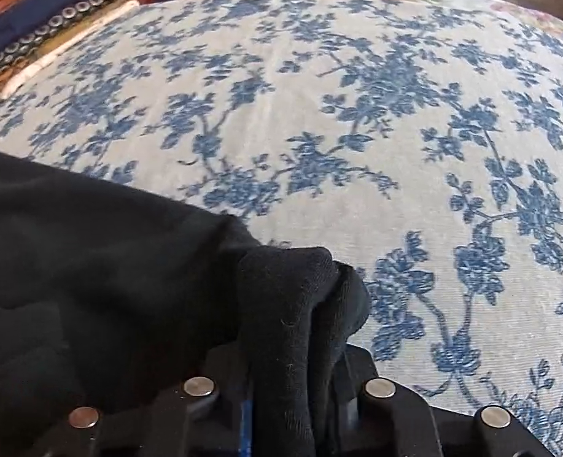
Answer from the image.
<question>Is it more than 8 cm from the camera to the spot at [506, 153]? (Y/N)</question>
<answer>Y</answer>
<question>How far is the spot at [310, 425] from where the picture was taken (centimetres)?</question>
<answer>About 7.4 cm from the camera.</answer>
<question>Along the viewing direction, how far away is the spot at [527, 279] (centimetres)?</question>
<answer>I'd say 12.1 cm.</answer>
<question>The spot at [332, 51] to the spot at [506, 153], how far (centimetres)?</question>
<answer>Close to 14.1 cm.</answer>
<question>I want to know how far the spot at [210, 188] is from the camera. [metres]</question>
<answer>I'd say 0.172 m.</answer>
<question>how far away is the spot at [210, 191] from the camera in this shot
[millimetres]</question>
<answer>Somewhere near 169 mm.</answer>
